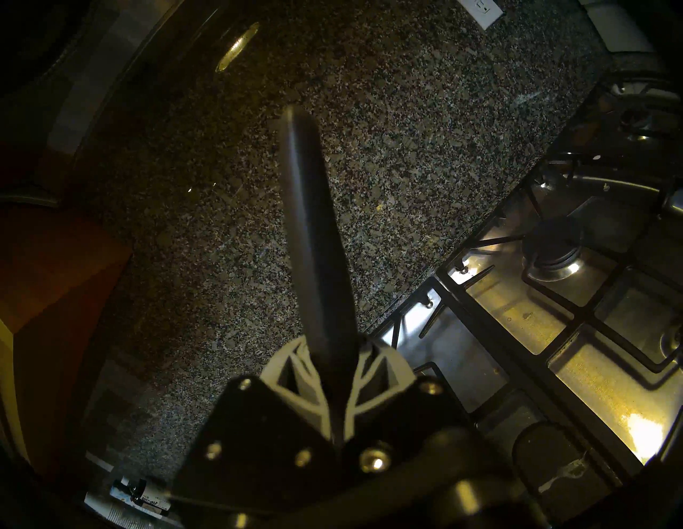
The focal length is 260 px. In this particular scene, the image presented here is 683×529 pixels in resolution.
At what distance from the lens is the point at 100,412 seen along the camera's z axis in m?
0.56

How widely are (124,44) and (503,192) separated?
0.68 m

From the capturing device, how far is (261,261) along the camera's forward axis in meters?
0.47

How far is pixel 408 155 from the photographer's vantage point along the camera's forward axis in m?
0.44

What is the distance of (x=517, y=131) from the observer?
0.44 m

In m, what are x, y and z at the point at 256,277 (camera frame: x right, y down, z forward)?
(-0.151, 0.028, 0.481)

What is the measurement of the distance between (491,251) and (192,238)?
0.49m

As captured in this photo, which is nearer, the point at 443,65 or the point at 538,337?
the point at 538,337

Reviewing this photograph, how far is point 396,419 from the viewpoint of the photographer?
0.07 m

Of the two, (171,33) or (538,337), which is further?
(171,33)

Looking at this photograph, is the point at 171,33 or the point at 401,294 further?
the point at 401,294

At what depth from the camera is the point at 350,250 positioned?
48.4 cm

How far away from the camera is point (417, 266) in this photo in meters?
0.51

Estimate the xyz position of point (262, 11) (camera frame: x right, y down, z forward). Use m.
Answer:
(-0.115, -0.387, 0.331)

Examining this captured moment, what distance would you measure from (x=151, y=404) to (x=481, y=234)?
0.82m

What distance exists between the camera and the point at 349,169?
0.43 metres

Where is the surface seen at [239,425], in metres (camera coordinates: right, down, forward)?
(-0.025, 0.042, 0.062)

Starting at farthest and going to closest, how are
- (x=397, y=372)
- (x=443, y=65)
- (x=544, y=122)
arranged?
(x=544, y=122), (x=443, y=65), (x=397, y=372)

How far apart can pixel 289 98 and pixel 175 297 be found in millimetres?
412

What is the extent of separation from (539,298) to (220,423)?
33.9 cm

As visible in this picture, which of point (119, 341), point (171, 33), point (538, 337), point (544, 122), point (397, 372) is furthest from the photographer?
point (119, 341)

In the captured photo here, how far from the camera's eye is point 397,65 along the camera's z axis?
383 millimetres

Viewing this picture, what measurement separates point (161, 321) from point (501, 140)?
0.75m
